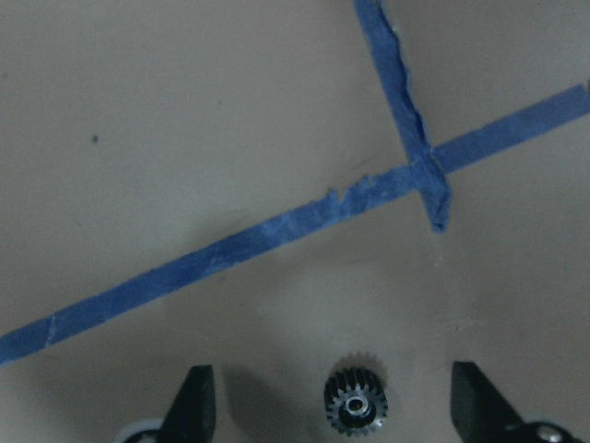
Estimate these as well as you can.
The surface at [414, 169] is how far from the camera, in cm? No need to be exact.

approximately 14 cm

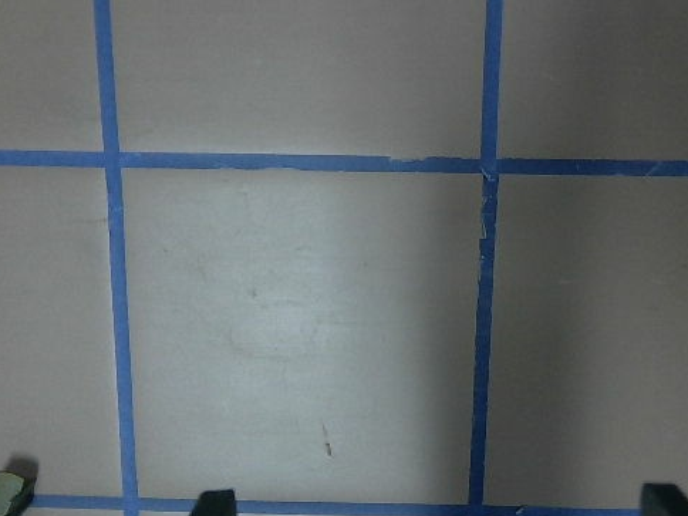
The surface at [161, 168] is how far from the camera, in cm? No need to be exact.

approximately 43 cm

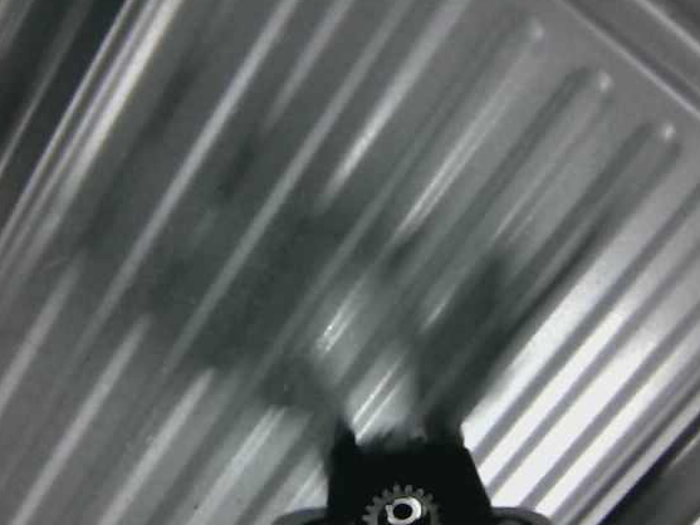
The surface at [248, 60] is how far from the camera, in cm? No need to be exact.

approximately 13 cm

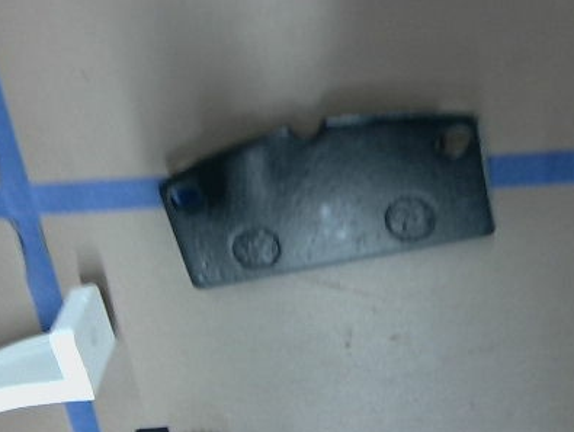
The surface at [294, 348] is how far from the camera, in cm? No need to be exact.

approximately 22 cm

